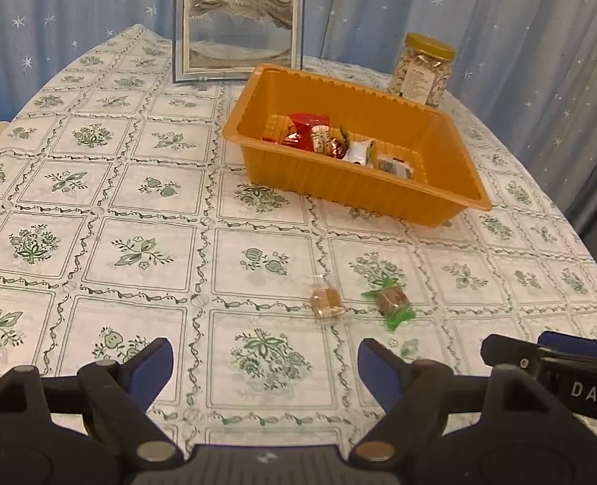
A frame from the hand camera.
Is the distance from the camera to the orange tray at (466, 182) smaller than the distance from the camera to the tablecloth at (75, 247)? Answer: nope
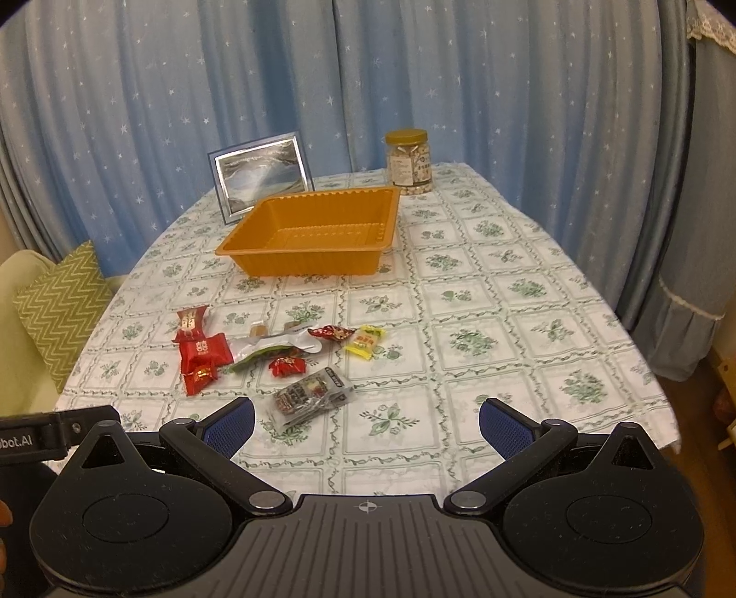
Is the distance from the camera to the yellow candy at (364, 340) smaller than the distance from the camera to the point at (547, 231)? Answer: yep
